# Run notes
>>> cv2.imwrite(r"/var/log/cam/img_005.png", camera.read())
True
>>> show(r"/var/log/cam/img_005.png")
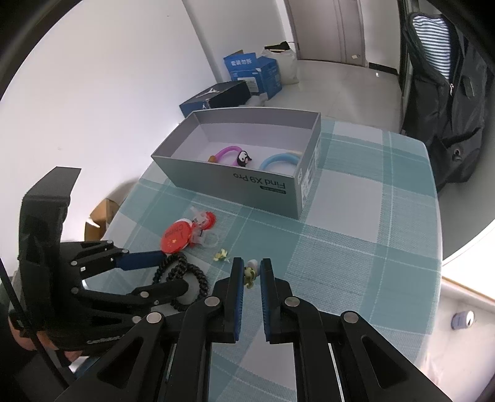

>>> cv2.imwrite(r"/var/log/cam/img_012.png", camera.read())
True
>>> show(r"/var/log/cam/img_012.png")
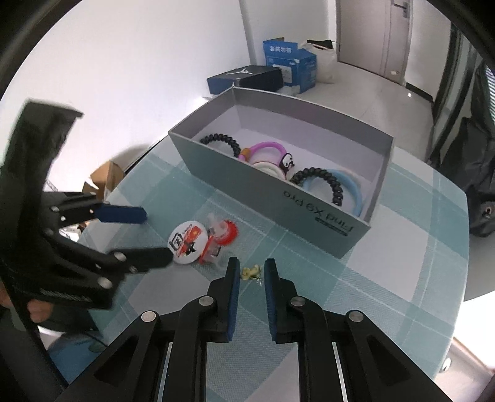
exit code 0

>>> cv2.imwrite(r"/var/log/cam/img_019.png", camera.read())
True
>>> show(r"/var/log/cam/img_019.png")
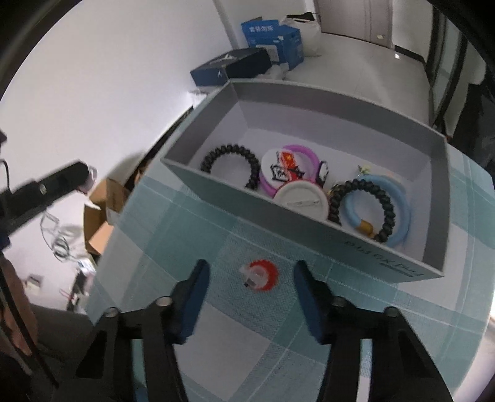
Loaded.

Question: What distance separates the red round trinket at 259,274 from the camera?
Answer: Approximately 4.9 inches

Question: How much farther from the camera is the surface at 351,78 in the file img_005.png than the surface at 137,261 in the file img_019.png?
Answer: 41.3 inches

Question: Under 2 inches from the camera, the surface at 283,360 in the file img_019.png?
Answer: Nope

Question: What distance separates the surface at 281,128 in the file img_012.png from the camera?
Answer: Approximately 7.7 inches

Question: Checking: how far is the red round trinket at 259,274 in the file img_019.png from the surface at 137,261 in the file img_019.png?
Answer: Approximately 5.1 inches

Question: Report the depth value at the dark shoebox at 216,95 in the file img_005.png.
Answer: Approximately 32.6 inches

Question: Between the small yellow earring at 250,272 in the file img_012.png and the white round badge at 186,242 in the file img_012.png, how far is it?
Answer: Approximately 2.5 inches

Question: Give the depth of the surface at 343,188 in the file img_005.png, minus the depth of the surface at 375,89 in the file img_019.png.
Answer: -22.2 inches

